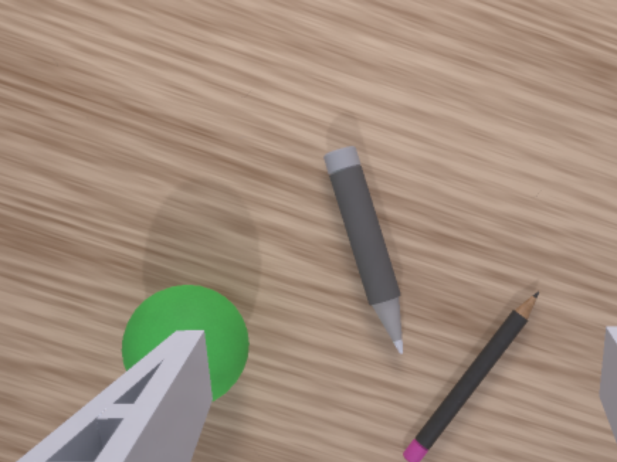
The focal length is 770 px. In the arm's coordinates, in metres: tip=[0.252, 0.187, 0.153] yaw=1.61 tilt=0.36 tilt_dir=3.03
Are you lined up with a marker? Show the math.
Marker: pixel (366, 238)
Spot straight below the gripper: (376, 276)
Gap right in the image ≈ -0.004 m
Gap up in the image ≈ 0.018 m
Image right, in the arm's axes = (cos(yaw), sin(yaw)) = (cos(1.61), sin(1.61)) = (-0.039, 0.999)
Image up, in the arm's axes = (-sin(yaw), cos(yaw)) = (-0.999, -0.039)
Move = gap right × image right + gap up × image up = -0.004 × (-0.039, 0.999) + 0.018 × (-0.999, -0.039) = (-0.018, -0.005) m
Goal = tip + move = (0.252, 0.187) + (-0.018, -0.005) = (0.234, 0.182) m
Length of the move = √((-0.018)² + (-0.005)²) = 0.019 m
Lined up (within 0.02 m)? 0.019 < 0.02, so yes
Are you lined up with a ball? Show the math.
Ball: pixel (190, 315)
Spot straight below the gripper: (376, 276)
Gap right in the image ≈ -0.082 m
Gap up in the image ≈ -0.014 m
Image right, in the arm's axes = (cos(yaw), sin(yaw)) = (cos(1.61), sin(1.61)) = (-0.039, 0.999)
Image up, in the arm's axes = (-sin(yaw), cos(yaw)) = (-0.999, -0.039)
Move = gap right × image right + gap up × image up = -0.082 × (-0.039, 0.999) + (-0.014) × (-0.999, -0.039) = (0.017, -0.081) m
Goal = tip + move = (0.252, 0.187) + (0.017, -0.081) = (0.269, 0.106) m
Length of the move = √(0.017² + (-0.081)²) = 0.083 m
Lined up (within 0.02 m)? 0.083 ≥ 0.02, so no
